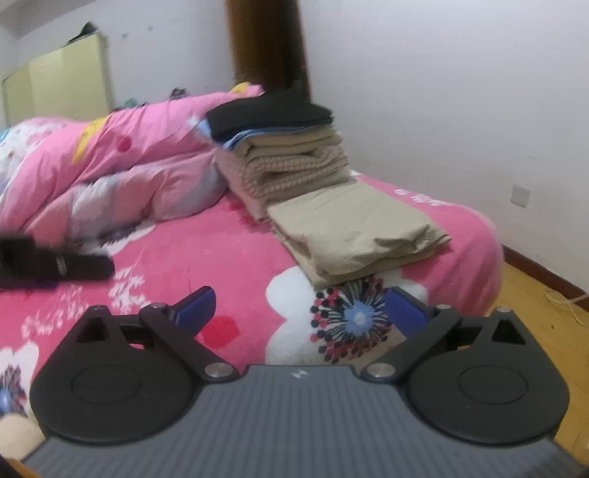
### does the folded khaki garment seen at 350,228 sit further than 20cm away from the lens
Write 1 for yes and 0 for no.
1

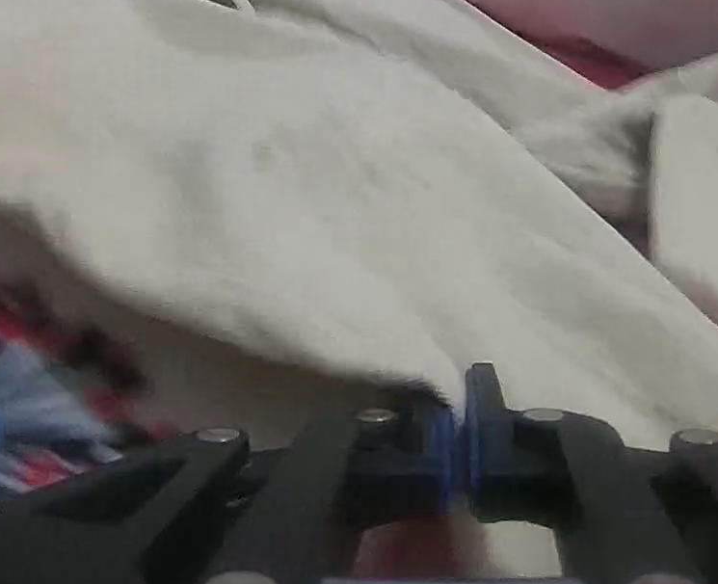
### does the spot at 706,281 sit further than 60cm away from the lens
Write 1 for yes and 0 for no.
0

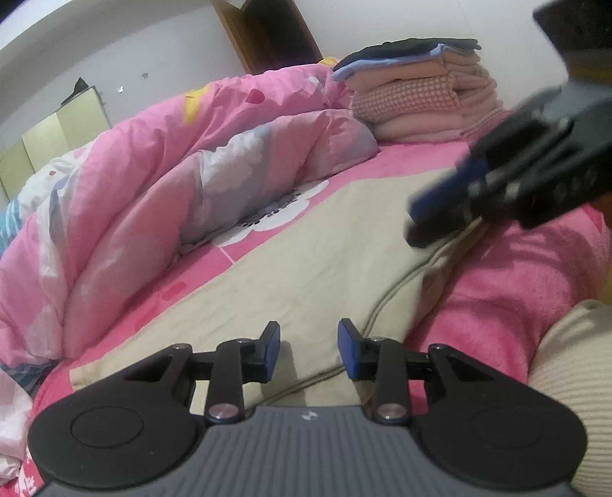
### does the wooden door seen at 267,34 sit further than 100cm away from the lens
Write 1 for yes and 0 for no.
1

